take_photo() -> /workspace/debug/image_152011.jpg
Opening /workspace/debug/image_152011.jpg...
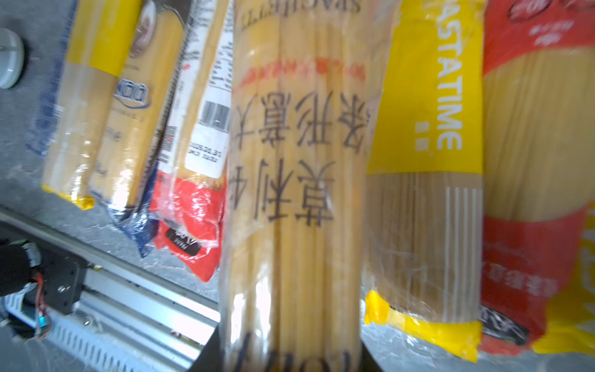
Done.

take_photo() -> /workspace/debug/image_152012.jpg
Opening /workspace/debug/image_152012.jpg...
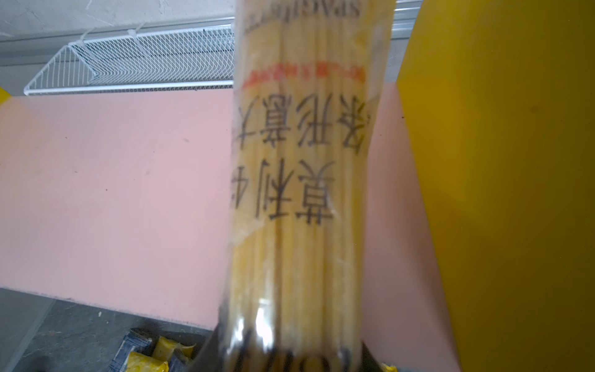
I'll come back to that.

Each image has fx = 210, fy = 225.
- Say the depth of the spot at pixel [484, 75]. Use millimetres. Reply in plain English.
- It's about 80 mm away.
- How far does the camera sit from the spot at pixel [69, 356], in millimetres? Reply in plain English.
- It's about 468 mm away.
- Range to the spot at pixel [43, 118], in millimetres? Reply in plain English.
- About 236 mm from the camera.
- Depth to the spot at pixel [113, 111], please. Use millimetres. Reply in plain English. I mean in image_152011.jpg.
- Its depth is about 214 mm.
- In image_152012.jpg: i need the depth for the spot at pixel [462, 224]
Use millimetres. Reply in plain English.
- About 89 mm.
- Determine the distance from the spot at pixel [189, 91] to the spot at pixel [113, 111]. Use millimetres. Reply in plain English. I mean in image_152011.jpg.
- Close to 94 mm.
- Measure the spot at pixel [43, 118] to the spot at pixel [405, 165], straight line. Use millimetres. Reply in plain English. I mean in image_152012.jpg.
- About 373 mm, straight-line.
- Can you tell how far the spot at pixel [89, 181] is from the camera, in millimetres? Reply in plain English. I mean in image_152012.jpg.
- I'd estimate 175 mm.
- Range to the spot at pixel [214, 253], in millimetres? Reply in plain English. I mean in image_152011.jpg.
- Its depth is about 208 mm.
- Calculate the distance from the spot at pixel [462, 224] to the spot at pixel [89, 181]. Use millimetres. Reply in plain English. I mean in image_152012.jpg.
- Around 257 mm, point to point.
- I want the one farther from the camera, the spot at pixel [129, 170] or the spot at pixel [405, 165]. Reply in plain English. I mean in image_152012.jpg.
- Farther: the spot at pixel [129, 170]
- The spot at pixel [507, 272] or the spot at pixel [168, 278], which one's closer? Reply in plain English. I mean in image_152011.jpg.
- Looks like the spot at pixel [507, 272].
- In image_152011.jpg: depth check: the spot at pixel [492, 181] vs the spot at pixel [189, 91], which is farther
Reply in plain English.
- The spot at pixel [189, 91] lies farther out.
